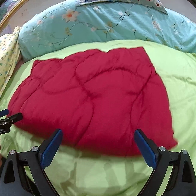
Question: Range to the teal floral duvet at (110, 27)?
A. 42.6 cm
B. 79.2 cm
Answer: A

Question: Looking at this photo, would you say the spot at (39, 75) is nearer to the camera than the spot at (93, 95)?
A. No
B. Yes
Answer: A

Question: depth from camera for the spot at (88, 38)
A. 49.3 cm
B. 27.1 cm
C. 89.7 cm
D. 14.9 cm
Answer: A

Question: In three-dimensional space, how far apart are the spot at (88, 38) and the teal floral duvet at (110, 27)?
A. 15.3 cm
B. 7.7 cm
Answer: A

